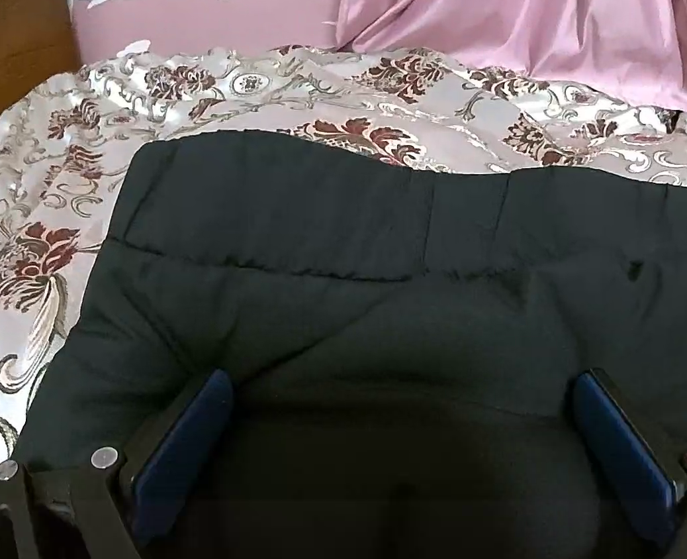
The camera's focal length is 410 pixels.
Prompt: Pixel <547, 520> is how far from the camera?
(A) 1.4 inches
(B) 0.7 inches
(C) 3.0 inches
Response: C

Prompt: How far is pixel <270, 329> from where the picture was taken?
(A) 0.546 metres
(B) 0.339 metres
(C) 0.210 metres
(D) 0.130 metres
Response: D

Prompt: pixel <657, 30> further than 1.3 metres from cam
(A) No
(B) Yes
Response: A

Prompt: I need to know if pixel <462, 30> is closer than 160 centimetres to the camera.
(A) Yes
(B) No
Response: A

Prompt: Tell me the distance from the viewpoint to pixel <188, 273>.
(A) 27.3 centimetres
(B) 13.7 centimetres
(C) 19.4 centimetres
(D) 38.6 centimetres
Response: B

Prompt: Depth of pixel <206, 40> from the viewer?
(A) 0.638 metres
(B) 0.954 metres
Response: B

